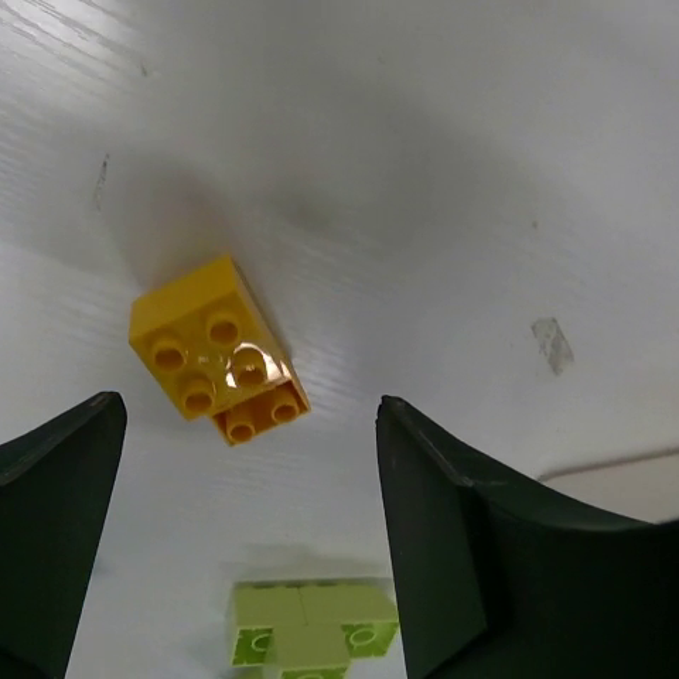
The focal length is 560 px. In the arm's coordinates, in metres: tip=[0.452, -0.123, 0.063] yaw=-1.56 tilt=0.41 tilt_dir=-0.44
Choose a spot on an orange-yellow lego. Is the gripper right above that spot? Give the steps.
Orange-yellow lego: at (217, 354)
Going straight down, the gripper lands at: (237, 395)
Gap right in the picture ≈ -0.005 m
Gap up in the picture ≈ 0.014 m
Picture right, in the arm's axes = (cos(yaw), sin(yaw)) = (cos(-1.56), sin(-1.56)) = (0.011, -1.000)
Picture up, in the arm's axes = (-sin(yaw), cos(yaw)) = (1.000, 0.011)
Move = gap right × picture right + gap up × picture up = -0.005 × (0.011, -1.000) + 0.014 × (1.000, 0.011) = (0.014, 0.005) m
Goal = tip + move = (0.452, -0.123) + (0.014, 0.005) = (0.466, -0.118) m
Distance to move = √(0.014² + 0.005²) = 0.015 m
Lined up (within 0.02 m)? 0.015 < 0.02, so yes
